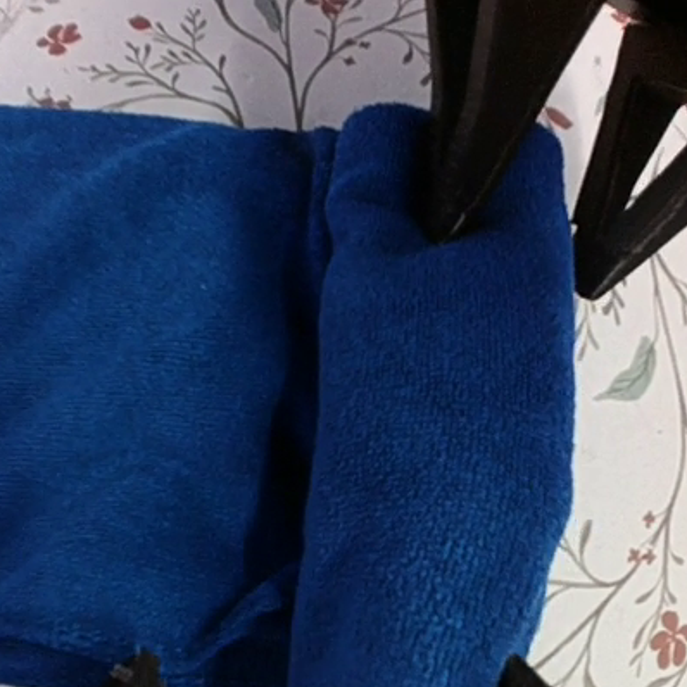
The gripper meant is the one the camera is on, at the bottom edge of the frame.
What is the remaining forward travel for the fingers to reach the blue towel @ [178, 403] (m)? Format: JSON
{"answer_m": 0.052}

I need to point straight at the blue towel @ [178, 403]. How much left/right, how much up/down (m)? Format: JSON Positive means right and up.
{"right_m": -0.032, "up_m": 0.029}

